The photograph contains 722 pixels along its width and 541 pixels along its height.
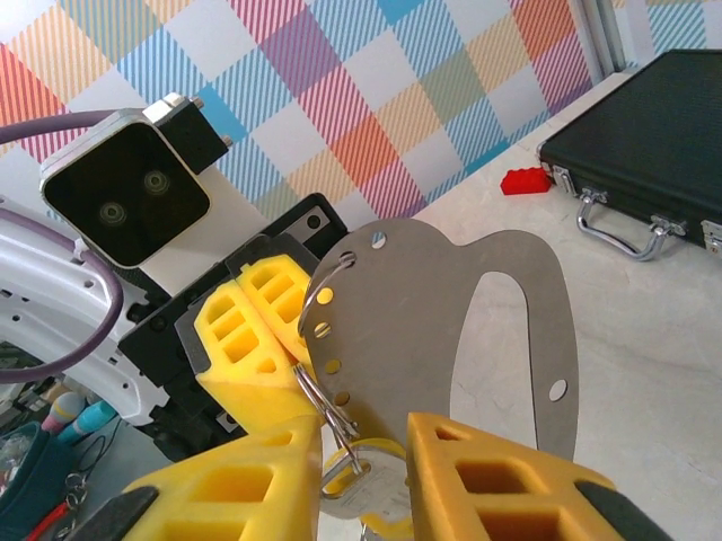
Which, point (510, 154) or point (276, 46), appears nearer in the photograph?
point (276, 46)

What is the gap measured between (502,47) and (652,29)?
0.679 ft

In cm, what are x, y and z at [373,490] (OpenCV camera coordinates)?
(0.5, 6.3, 12.7)

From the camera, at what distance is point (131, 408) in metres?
0.43

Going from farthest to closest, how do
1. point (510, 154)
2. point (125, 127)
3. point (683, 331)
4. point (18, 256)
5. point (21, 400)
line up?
point (21, 400) → point (510, 154) → point (683, 331) → point (18, 256) → point (125, 127)

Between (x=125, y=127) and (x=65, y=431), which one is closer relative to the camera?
(x=125, y=127)

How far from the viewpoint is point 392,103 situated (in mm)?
699

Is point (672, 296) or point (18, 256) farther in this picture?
point (672, 296)

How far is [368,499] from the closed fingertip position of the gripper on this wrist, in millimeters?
48

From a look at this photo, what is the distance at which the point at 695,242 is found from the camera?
0.39 metres

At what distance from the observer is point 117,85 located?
603 mm

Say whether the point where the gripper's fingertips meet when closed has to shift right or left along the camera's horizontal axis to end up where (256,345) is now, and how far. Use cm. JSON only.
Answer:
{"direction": "left", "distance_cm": 3.1}

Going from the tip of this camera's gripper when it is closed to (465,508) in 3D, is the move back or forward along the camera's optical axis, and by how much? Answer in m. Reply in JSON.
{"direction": "back", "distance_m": 0.035}

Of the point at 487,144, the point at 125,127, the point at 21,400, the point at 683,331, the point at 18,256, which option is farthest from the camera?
the point at 21,400

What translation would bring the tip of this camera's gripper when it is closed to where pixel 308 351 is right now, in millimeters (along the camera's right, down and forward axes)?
(-14, -15, 22)

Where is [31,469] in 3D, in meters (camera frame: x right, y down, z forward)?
(-0.504, 0.307, 0.683)

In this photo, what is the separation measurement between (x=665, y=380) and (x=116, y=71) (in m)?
0.71

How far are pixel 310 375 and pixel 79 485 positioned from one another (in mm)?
786

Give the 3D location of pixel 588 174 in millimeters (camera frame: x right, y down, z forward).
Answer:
(252, -106, 477)

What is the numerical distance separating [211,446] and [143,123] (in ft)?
1.32

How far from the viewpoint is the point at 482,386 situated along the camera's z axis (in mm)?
432

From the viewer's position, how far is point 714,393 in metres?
0.32

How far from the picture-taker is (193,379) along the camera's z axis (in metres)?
0.18

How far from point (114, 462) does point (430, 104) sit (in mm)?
771

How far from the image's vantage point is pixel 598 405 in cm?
35.8

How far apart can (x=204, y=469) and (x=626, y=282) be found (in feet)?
1.49

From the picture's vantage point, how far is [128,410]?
0.43m
